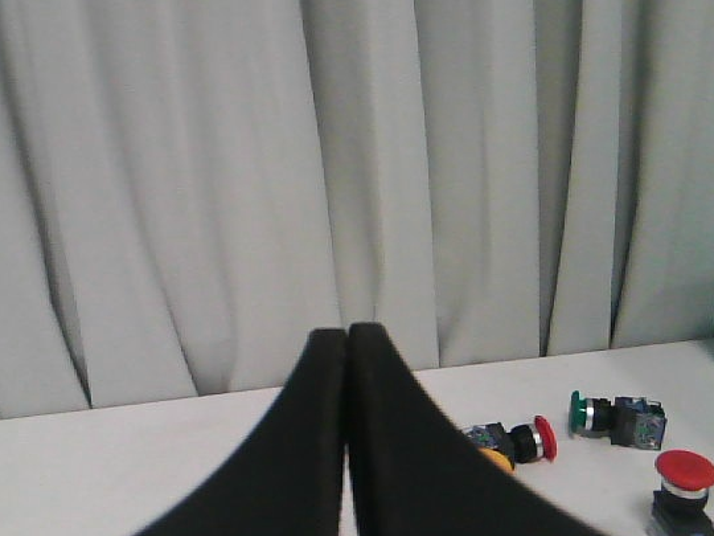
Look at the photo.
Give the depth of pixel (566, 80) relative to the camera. 63.5 centimeters
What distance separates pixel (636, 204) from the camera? 69.2 centimeters
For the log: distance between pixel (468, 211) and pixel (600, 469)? 26.9 centimeters
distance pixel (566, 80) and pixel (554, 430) 34.0 centimeters
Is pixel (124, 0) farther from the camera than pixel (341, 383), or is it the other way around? Pixel (124, 0)
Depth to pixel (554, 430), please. 62.8 centimeters
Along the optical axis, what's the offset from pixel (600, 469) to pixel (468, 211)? 10.1 centimeters
